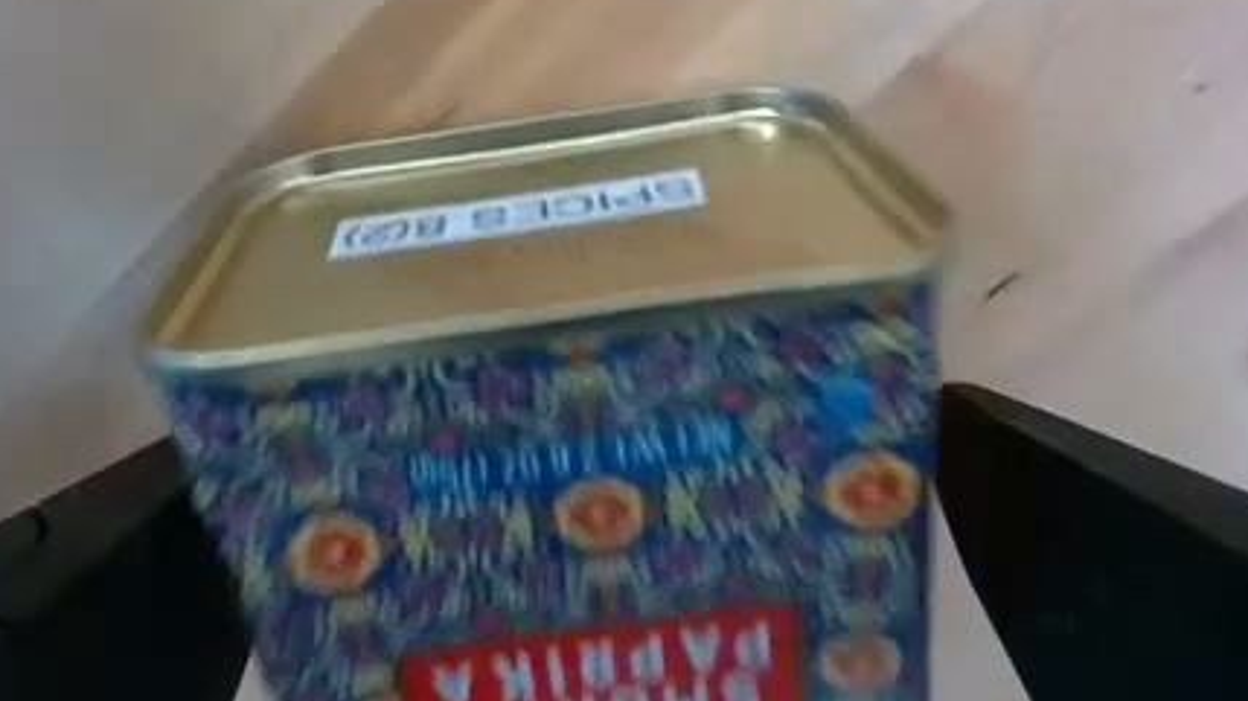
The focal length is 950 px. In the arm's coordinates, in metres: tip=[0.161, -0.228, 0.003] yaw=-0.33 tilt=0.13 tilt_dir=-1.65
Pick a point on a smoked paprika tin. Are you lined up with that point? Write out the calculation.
Smoked paprika tin: pixel (554, 452)
Going straight down, the gripper lands at: (619, 422)
Error right in the image ≈ -0.009 m
Error up in the image ≈ 0.020 m (measured in the arm's xy plane; from this camera angle, the point appears below the landing spot)
Image right, in the arm's axes = (cos(yaw), sin(yaw)) = (cos(-0.33), sin(-0.33)) = (0.946, -0.324)
Image up, in the arm's axes = (-sin(yaw), cos(yaw)) = (0.324, 0.946)
Move = error right * image right + error up * image up = -0.009 * (0.946, -0.324) + 0.020 * (0.324, 0.946) = (-0.002, 0.022) m
Target = tip + move = (0.161, -0.228) + (-0.002, 0.022) = (0.159, -0.206) m
Distance to move = sqrt((-0.002)^2 + 0.022^2) = 0.022 m
Lined up (within 0.02 m)? 0.022 >= 0.02, so no
